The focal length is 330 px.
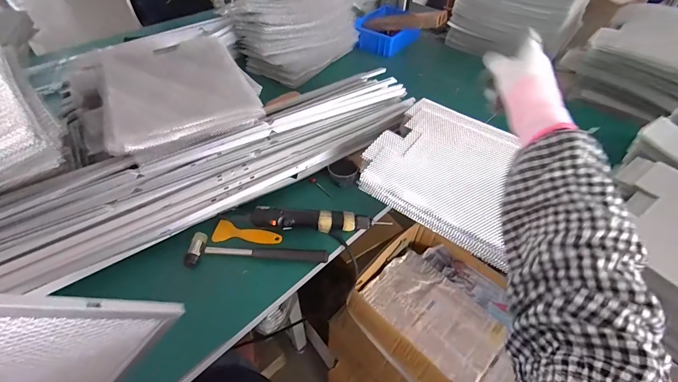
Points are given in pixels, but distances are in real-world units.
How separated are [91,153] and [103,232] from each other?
0.201 meters

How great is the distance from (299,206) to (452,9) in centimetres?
88.3

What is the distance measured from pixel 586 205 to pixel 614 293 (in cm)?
7.5

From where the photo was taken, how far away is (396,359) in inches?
24.55

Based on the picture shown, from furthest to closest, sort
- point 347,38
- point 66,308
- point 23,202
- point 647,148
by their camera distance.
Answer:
point 347,38
point 647,148
point 23,202
point 66,308

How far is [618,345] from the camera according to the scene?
9.17 inches

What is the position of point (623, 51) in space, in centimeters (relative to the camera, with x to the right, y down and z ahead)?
(71.2, -34.8, 81.7)

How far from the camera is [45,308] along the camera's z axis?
21.9 cm

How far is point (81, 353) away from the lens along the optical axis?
264 mm

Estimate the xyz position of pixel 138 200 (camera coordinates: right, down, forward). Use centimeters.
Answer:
(-35.2, 1.7, 57.4)

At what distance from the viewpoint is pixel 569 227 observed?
0.976 feet

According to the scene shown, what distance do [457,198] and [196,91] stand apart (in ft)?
1.791

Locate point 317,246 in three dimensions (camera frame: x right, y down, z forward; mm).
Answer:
(-40, 103, 610)

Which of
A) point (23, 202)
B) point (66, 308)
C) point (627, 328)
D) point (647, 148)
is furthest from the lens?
point (647, 148)

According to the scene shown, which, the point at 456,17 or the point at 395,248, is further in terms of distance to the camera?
the point at 456,17

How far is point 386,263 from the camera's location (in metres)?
0.753

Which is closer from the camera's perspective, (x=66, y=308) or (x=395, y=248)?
(x=66, y=308)

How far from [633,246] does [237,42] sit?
106.2 cm

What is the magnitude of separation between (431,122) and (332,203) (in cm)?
27.1

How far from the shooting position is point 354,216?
61.3cm

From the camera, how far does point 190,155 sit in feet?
2.027

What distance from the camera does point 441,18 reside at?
3.269ft

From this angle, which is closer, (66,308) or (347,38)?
(66,308)
